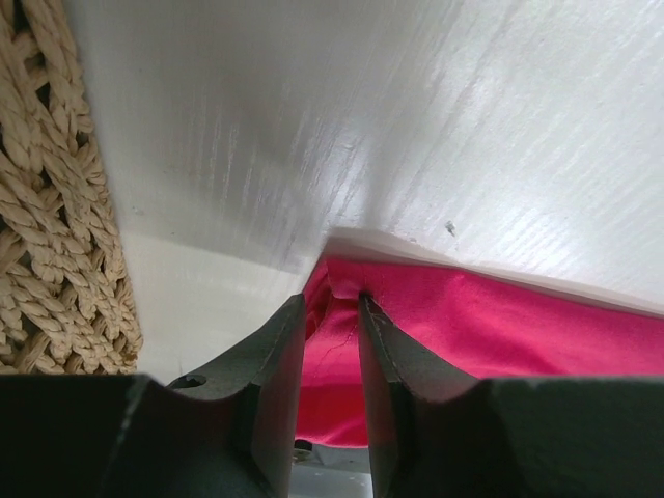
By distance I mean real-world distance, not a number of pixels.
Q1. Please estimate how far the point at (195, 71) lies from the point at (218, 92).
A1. 0.7 centimetres

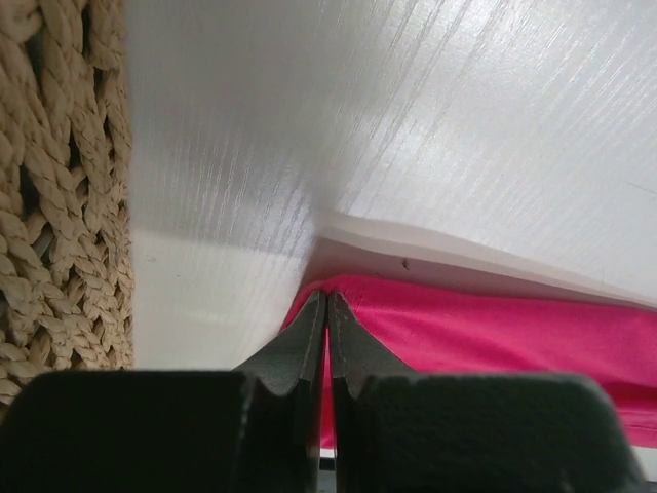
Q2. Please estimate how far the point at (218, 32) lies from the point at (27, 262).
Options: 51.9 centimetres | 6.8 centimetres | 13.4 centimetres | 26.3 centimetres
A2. 6.8 centimetres

